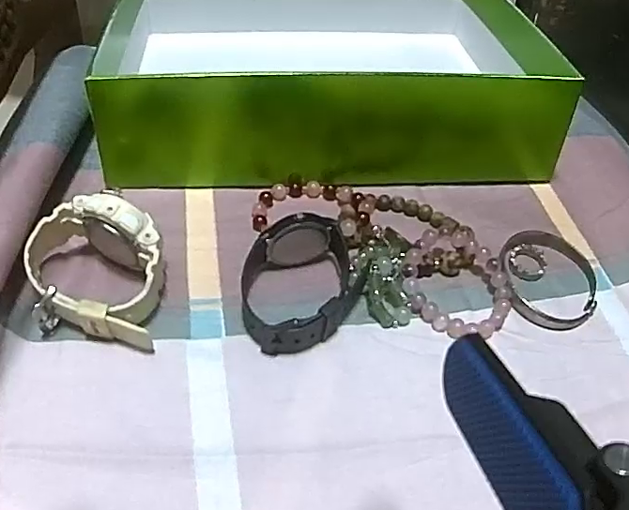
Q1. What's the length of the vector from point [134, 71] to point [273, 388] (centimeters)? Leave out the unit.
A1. 26.4

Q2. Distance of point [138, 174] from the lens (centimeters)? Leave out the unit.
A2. 30.4

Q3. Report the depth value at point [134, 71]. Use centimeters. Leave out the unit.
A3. 38.4

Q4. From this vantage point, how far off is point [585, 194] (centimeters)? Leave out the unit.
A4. 34.0

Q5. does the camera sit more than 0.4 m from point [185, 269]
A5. No

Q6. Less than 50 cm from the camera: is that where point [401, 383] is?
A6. Yes

